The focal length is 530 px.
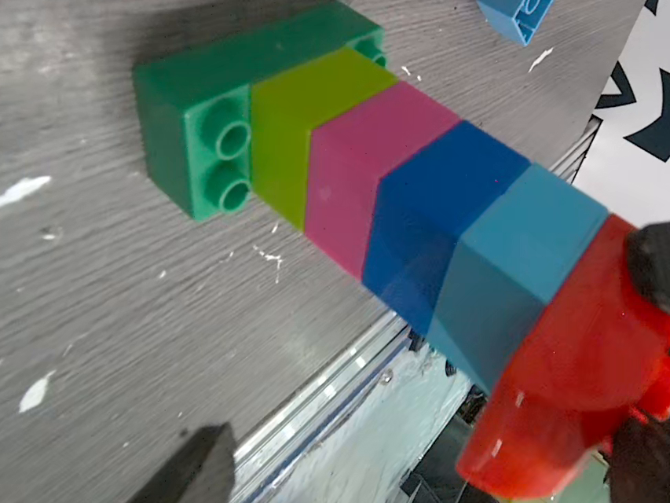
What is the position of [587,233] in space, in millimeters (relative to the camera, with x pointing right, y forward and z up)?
(49, 95, 3)

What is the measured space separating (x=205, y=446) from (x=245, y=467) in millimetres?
216

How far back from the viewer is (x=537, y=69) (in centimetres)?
33.2

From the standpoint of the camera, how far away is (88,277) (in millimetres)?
145

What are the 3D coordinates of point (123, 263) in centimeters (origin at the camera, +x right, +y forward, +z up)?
(-5.4, 15.1, -0.2)

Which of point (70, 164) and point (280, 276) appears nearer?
point (70, 164)

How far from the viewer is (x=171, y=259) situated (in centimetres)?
16.5

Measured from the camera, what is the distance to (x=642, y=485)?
0.261 ft

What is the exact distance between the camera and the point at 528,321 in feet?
0.302

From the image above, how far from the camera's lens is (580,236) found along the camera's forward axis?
9.5 centimetres

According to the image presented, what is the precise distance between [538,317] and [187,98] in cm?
8.1

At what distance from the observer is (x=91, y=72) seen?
0.365ft

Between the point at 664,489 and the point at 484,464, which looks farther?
the point at 484,464

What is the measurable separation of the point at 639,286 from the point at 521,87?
272 millimetres

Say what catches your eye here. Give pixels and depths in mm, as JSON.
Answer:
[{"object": "red brick", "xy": [571, 358], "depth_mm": 86}, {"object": "lego tower", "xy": [367, 169], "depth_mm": 104}]

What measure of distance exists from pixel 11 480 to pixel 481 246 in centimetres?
14.8

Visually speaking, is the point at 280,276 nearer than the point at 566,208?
No

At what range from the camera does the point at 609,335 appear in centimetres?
8.6
